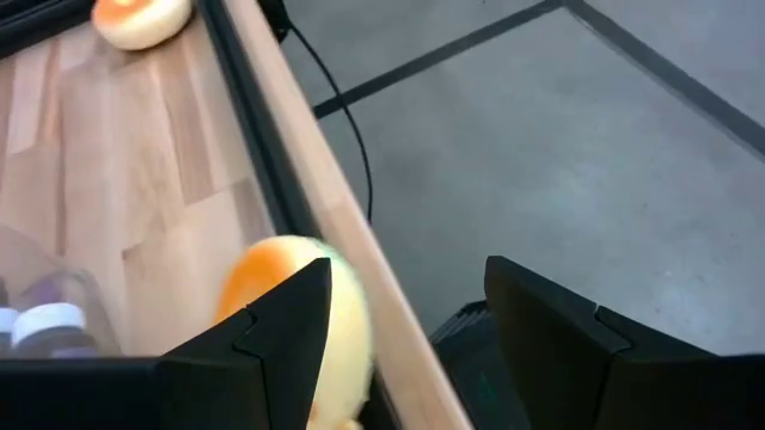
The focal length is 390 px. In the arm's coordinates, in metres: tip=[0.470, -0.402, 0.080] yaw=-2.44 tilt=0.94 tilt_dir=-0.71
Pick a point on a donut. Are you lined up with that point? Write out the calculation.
Donut: pixel (136, 23)
Going straight down, the gripper lands at: (441, 347)
Error right in the image ≈ -0.219 m
Error up in the image ≈ 0.255 m
Image right, in the arm's axes = (cos(yaw), sin(yaw)) = (cos(-2.44), sin(-2.44)) = (-0.764, -0.645)
Image up, in the arm's axes = (-sin(yaw), cos(yaw)) = (0.645, -0.764)
Move = error right × image right + error up × image up = -0.219 × (-0.764, -0.645) + 0.255 × (0.645, -0.764) = (0.332, -0.054) m
New position = tip + move = (0.470, -0.402) + (0.332, -0.054) = (0.802, -0.456) m
Distance to move = √(0.332² + (-0.054)²) = 0.336 m
Lined up (within 0.02 m)? 0.336 ≥ 0.02, so no
